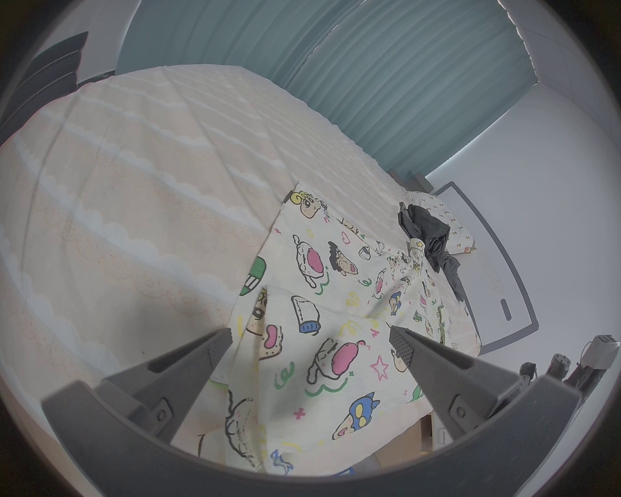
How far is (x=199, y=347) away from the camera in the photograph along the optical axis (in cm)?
6.0

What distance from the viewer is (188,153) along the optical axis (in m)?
0.153

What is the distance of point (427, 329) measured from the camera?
0.921 feet

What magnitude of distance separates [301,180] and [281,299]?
22.2 centimetres

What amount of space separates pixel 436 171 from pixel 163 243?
2.271 m

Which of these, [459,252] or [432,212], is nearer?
[459,252]

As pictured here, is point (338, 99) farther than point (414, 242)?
Yes

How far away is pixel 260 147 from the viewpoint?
0.258 meters

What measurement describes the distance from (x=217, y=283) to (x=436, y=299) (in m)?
0.524

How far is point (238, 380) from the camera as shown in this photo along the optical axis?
8.2 cm

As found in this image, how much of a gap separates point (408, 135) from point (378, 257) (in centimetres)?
166.9

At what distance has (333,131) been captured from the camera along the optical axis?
828 mm

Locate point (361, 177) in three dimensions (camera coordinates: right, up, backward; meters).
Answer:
(0.192, 0.260, -0.575)

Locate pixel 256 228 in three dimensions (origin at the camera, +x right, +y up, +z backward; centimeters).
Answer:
(-5.3, 2.0, -16.2)

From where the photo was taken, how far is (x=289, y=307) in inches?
4.78

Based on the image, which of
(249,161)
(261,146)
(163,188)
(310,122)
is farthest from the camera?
(310,122)

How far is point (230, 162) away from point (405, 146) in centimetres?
180.5

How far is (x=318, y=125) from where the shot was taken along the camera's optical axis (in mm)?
670

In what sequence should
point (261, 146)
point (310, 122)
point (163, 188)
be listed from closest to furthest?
point (163, 188)
point (261, 146)
point (310, 122)

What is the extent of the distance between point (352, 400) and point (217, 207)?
0.685ft

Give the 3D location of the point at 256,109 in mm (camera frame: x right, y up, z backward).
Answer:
(-140, 368, -353)

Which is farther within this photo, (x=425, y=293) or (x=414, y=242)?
(x=414, y=242)

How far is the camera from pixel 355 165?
2.037 feet
